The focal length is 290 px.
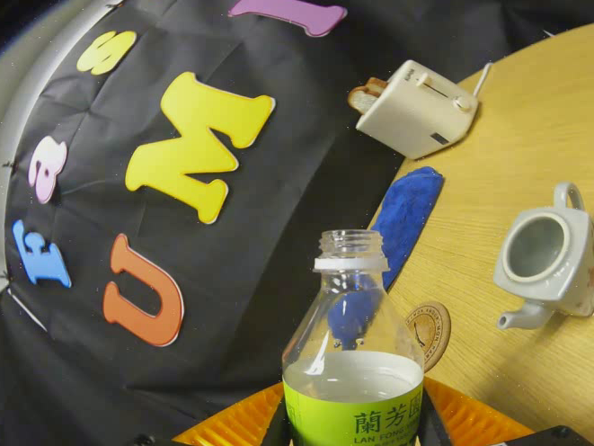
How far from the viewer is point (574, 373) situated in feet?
0.236

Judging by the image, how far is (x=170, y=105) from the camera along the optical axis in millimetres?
576

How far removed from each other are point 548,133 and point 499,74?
0.287 metres

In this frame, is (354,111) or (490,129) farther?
(354,111)

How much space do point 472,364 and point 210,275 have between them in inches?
22.20

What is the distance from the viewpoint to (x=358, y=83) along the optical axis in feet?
1.806

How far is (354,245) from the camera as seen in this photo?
0.090 m

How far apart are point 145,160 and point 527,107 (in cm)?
71.9

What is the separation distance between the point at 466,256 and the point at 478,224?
0.042 m

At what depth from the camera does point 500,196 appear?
0.755 feet

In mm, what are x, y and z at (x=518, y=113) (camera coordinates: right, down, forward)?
(255, -168, 250)

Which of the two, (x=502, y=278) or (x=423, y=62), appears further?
(x=423, y=62)

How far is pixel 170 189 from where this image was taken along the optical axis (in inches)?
23.73

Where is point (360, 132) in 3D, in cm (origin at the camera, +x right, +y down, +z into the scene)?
(12.3, -21.6, 56.1)

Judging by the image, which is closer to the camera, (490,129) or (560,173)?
(560,173)

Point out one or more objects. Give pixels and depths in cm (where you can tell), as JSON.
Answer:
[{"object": "round brown coaster", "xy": [429, 332], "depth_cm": 22.1}, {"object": "water bottle", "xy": [354, 358]}, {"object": "white teapot", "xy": [554, 261]}]

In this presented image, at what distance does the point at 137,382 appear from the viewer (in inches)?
25.52

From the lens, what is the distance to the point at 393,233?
0.416 meters
